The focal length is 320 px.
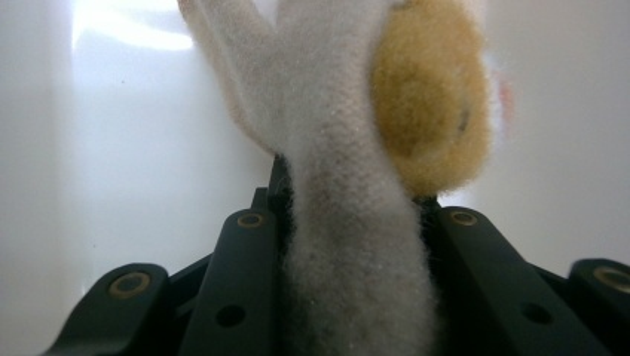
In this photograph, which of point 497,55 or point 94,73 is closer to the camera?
point 94,73

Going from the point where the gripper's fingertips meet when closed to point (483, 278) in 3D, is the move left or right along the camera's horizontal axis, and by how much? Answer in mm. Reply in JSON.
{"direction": "right", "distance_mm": 26}

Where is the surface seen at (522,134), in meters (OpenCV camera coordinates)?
(0.118, -0.025, 0.182)

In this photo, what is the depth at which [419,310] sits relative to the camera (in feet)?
0.217

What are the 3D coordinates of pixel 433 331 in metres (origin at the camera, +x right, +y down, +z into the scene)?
(0.024, 0.031, 0.066)

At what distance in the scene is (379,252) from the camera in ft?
0.225

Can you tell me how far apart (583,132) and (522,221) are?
0.226 ft

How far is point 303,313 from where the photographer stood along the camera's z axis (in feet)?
0.221

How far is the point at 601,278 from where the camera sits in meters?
0.063

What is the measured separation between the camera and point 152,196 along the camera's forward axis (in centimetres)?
13.5

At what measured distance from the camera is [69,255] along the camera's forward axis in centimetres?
12.7

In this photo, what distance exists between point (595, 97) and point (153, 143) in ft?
0.814

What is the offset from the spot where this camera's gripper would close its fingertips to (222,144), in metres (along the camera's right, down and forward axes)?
(-0.046, -0.010, 0.034)

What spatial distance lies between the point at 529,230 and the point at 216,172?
6.89 inches

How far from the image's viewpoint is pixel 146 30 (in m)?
0.133

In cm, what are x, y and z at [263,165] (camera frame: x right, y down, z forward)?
(-2.3, -0.6, 14.4)

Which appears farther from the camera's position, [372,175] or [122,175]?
[122,175]

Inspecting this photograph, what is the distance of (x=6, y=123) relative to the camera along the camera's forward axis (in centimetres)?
12.1

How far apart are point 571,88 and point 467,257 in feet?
0.617

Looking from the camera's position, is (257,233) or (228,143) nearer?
(257,233)

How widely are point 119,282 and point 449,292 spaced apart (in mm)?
67

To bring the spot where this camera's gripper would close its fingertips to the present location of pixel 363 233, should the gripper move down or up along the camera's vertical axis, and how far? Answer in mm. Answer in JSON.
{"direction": "down", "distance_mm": 17}

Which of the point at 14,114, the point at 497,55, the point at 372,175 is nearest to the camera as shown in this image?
the point at 372,175

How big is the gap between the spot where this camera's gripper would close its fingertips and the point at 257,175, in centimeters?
4.8

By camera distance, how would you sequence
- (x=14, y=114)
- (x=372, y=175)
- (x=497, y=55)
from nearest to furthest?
(x=372, y=175)
(x=14, y=114)
(x=497, y=55)

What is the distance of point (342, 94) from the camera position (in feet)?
0.237
